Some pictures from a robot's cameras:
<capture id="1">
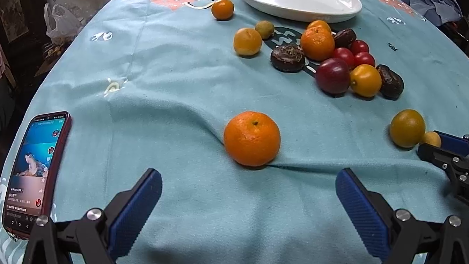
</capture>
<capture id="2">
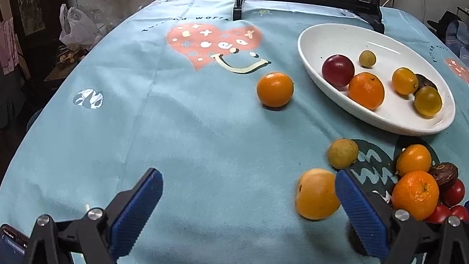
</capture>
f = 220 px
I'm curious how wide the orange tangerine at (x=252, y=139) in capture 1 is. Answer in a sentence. The width of the orange tangerine at (x=252, y=139) in capture 1 is 0.044 m.
